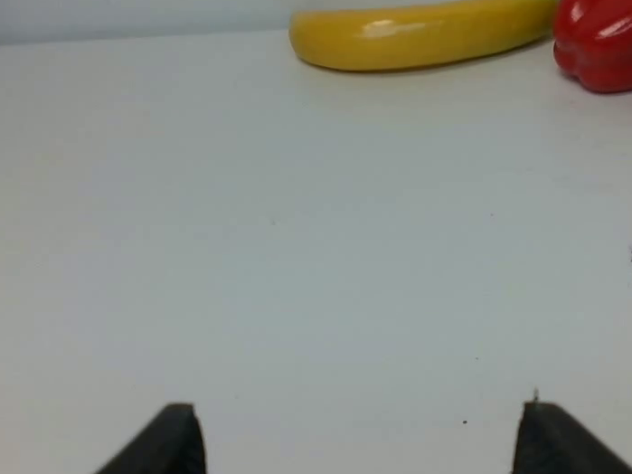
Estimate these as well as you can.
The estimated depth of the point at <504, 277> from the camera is 33.9 centimetres.
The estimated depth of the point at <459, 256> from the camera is 35.2 centimetres.
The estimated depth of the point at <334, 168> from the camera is 41.3 centimetres.
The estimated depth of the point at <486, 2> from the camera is 46.7 centimetres.
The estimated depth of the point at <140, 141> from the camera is 44.9 centimetres.
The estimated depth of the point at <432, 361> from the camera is 30.6 centimetres.
